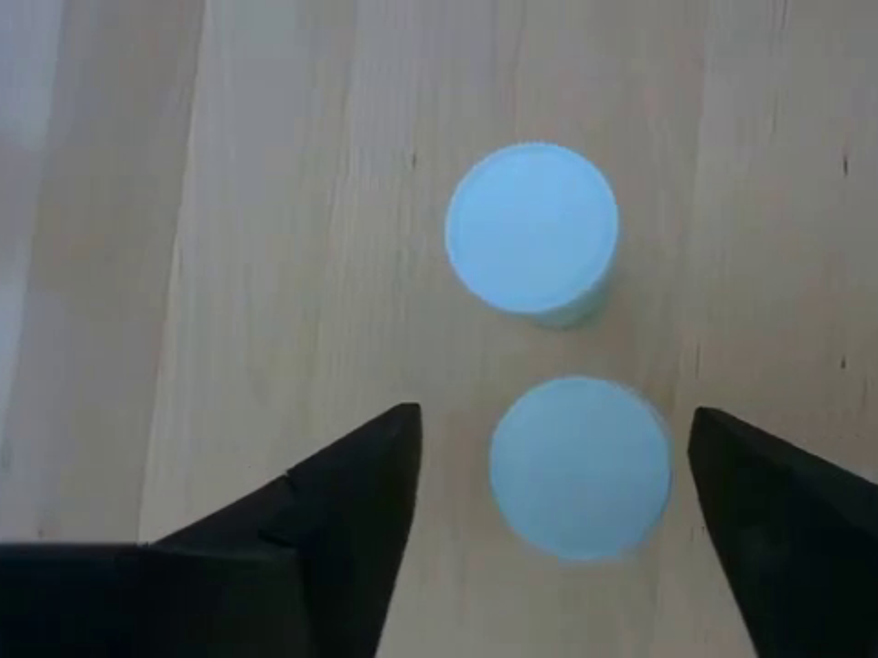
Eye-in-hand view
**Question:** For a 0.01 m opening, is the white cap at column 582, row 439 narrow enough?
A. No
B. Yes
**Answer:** A. No

